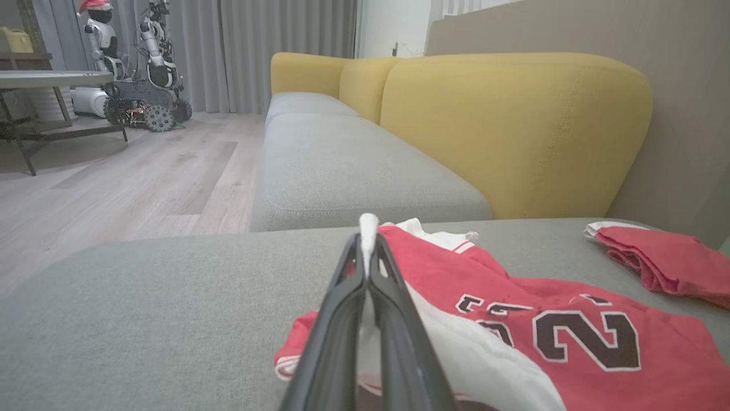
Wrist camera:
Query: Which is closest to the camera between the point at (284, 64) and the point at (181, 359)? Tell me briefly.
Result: The point at (181, 359) is nearer.
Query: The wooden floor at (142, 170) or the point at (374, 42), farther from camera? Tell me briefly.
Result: The point at (374, 42), it's more distant.
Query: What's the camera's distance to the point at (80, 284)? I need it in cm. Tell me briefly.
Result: Looks like 27.9cm.
